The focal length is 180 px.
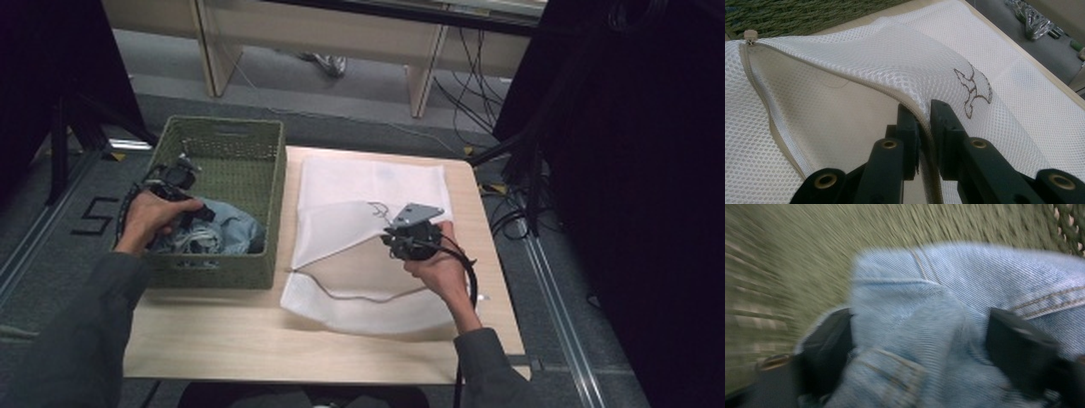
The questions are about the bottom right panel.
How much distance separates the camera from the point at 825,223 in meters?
0.168

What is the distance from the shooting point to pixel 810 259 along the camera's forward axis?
165 mm

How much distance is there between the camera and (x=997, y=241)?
0.169 m

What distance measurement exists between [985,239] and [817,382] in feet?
0.566

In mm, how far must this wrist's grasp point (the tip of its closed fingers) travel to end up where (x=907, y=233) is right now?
92

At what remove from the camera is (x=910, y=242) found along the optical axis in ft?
0.547

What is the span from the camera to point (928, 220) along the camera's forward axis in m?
0.169

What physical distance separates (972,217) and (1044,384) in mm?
154

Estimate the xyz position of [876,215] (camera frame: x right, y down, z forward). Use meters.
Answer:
(-0.026, -0.083, 0.170)

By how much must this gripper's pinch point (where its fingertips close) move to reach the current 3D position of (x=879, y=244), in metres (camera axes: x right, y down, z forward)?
(-0.033, -0.062, 0.054)

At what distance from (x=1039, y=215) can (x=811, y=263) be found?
22.0cm

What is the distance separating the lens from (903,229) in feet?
0.552

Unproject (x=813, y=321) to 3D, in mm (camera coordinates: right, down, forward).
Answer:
(-79, 14, 161)

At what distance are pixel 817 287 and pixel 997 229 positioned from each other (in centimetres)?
17.3

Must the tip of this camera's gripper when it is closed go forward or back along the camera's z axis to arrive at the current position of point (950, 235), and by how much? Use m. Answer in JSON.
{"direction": "forward", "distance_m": 0.056}

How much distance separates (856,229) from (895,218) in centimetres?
3.8

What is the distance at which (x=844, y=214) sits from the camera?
0.555 feet

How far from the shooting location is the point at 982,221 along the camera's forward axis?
171 millimetres

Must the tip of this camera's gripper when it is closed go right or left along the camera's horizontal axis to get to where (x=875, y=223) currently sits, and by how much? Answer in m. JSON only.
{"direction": "left", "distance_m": 0.038}

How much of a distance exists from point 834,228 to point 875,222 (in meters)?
0.039

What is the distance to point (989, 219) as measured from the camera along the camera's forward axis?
17.1cm

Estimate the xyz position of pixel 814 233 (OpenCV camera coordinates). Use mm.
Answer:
(-82, -65, 167)
